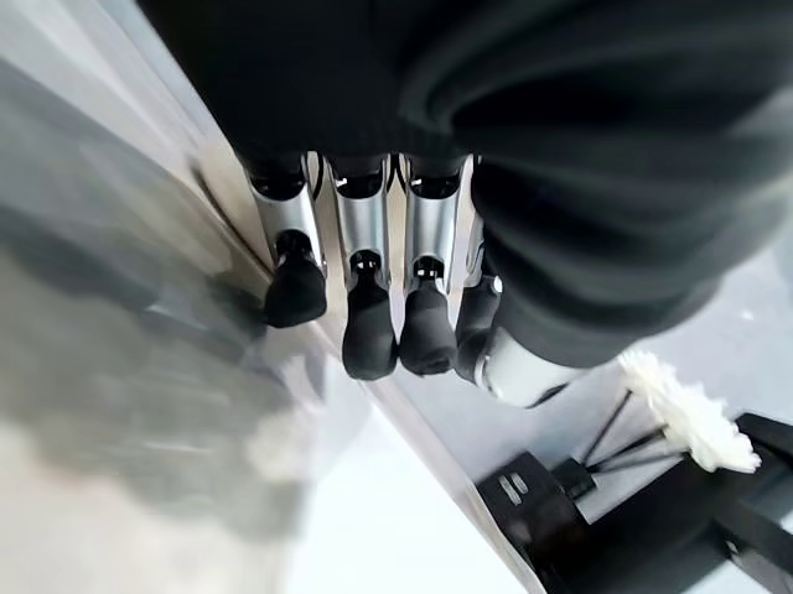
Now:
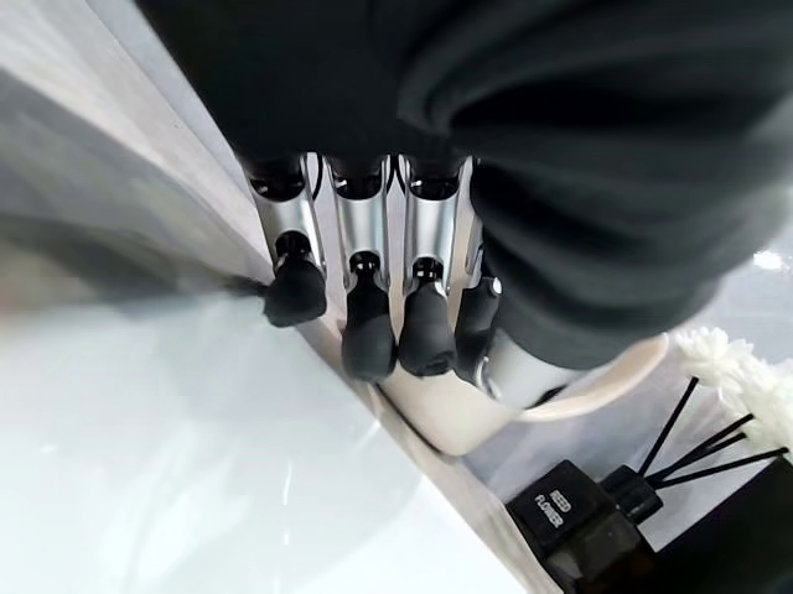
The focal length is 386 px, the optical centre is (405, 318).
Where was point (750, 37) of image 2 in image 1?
on the gripper
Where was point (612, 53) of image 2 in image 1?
on the gripper
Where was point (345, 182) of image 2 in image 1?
on the gripper
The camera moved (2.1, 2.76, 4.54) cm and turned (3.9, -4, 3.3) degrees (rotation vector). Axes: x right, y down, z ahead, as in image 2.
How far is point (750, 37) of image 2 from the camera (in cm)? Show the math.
Same point in image 1: it moves with the camera, so can't triangulate
Estimated depth ≈ 3.8 cm
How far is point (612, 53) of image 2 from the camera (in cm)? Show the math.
Same point in image 1: it moves with the camera, so can't triangulate
Estimated depth ≈ 4.2 cm
